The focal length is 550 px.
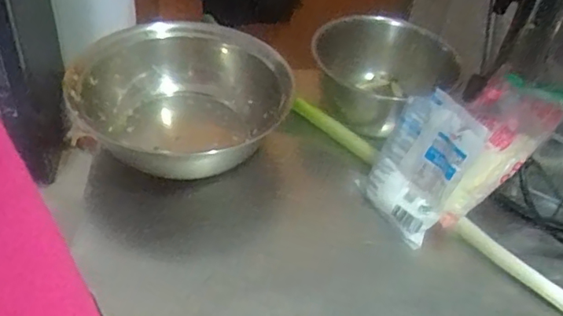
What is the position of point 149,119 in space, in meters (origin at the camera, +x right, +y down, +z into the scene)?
(-0.182, -0.053, 0.760)

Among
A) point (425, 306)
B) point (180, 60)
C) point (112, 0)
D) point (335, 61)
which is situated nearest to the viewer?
point (425, 306)

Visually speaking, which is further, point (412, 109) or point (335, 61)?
point (335, 61)

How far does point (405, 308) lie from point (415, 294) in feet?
0.074

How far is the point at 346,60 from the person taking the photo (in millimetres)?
871

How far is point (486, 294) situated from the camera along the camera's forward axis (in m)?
0.577

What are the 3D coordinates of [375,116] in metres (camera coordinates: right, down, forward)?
(0.123, -0.054, 0.727)

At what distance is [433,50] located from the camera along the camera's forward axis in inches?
30.58

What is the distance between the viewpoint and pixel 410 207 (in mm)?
625

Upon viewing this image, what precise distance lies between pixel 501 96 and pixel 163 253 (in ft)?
1.315

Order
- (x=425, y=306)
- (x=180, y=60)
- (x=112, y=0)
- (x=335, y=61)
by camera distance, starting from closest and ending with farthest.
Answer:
(x=425, y=306), (x=180, y=60), (x=335, y=61), (x=112, y=0)

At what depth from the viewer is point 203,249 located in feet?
1.973

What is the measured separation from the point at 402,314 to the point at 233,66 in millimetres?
386

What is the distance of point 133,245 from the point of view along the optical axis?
0.593 metres

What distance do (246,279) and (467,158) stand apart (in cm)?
25.9

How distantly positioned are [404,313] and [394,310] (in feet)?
0.033

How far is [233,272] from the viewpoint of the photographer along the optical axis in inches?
22.64

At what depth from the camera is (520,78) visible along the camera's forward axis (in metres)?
0.602

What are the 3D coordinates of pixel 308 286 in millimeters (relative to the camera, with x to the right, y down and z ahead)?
(28, 133, 572)

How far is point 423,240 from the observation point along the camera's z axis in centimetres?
61.8

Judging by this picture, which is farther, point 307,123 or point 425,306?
point 307,123

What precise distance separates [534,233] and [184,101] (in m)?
0.489

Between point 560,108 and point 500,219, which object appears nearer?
point 560,108
